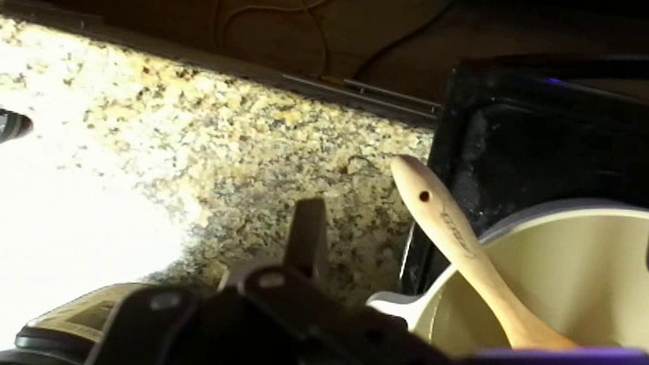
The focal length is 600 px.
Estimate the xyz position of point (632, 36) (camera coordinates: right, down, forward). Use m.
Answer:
(0.640, -0.304, 1.189)

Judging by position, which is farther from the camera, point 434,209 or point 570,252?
point 570,252

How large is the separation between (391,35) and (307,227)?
4.139 feet

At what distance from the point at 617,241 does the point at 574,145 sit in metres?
0.076

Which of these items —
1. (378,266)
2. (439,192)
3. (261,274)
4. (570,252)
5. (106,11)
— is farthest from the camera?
(106,11)

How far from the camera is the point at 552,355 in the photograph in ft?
0.309

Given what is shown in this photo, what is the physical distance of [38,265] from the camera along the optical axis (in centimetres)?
64.9

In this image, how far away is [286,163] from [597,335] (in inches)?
11.65

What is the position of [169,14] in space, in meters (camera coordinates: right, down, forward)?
(-0.377, -0.413, 1.499)

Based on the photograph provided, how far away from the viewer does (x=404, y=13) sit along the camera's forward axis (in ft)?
4.356

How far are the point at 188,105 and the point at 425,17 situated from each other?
0.872 metres

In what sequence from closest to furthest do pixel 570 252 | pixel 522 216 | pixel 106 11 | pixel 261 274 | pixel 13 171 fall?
pixel 261 274, pixel 522 216, pixel 570 252, pixel 13 171, pixel 106 11

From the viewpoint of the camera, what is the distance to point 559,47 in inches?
48.66

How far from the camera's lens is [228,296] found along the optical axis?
121 mm

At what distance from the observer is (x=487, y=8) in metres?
1.272

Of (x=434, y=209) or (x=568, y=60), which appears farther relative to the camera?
(x=568, y=60)

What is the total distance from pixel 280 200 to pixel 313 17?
92.2 cm

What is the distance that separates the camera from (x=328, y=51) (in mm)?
1393

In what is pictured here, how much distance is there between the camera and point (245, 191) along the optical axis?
57.0 cm

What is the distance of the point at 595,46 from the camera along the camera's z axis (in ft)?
3.981

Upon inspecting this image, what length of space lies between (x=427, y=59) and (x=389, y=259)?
87.7cm

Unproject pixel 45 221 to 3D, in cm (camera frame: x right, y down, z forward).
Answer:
(-28.0, 3.9, 63.9)

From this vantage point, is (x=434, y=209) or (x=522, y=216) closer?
(x=434, y=209)
